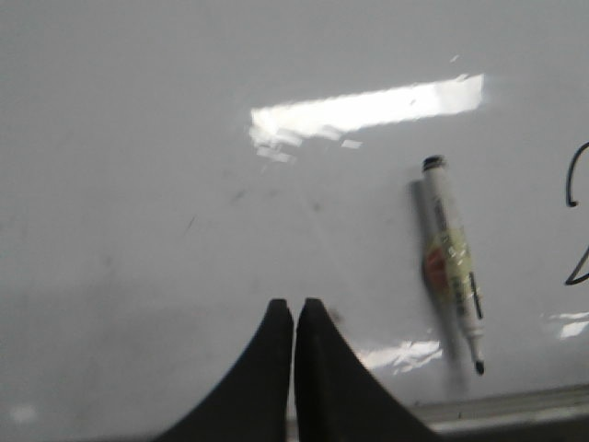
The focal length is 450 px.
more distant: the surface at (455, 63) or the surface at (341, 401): the surface at (455, 63)
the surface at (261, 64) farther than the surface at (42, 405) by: 7.5 cm
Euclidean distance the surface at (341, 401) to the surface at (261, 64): 29.1 cm
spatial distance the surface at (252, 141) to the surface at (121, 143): 8.6 cm
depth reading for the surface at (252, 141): 31.2 cm
